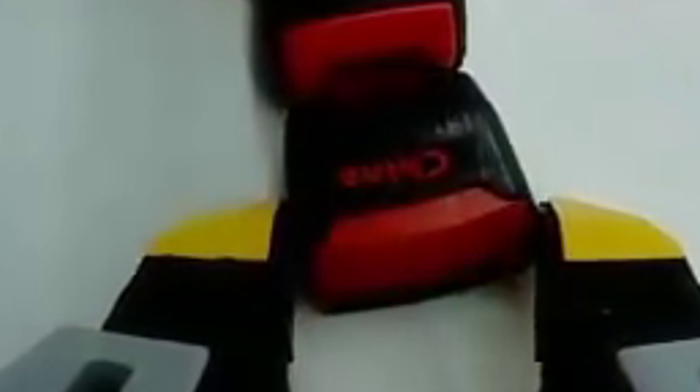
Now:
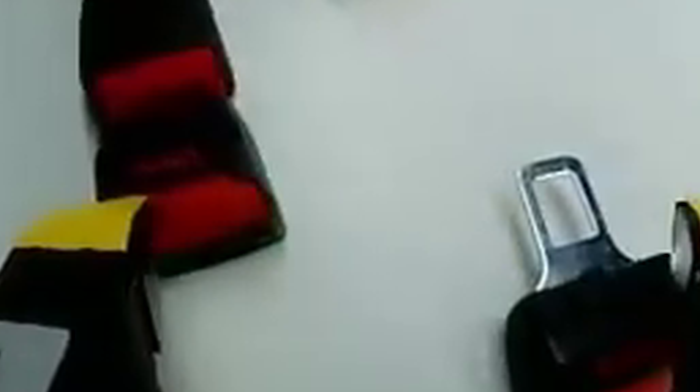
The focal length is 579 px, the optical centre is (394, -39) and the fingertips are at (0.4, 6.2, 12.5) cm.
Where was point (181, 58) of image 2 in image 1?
[408, 11]
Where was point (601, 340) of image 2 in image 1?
out of view
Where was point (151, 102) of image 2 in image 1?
[363, 63]
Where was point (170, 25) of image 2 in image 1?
out of view
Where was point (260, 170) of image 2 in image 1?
[520, 164]
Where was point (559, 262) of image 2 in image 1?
out of view
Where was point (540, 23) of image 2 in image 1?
out of view
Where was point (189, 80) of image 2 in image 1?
[416, 39]
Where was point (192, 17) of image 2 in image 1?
out of view
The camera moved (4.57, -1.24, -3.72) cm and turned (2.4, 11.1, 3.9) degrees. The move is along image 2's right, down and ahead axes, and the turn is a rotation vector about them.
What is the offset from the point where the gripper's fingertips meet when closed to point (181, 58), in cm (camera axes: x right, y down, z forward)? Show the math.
Same point in image 1: (408, 11)
Lens distortion: too large to triangulate
Depth ~ 17.5 cm
Right of the camera ~ -6.9 cm
Down from the camera ~ 3.1 cm
Offset = (right, down, depth) - fingertips = (-6.9, 3.1, 17.5) - (0.4, 6.2, 12.5) = (-7.3, -3.1, 5.0) cm
Would closing now pinch that exact spot? no
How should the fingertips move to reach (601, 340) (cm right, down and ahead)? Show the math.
Same point in image 1: out of view, so can't triangulate
Depth ~ 10.9 cm
Right of the camera ~ 4.9 cm
Down from the camera ~ 9.0 cm
Offset = (right, down, depth) - fingertips = (4.9, 9.0, 10.9) - (0.4, 6.2, 12.5) = (4.5, 2.8, -1.6) cm
Would closing now pinch that exact spot? no
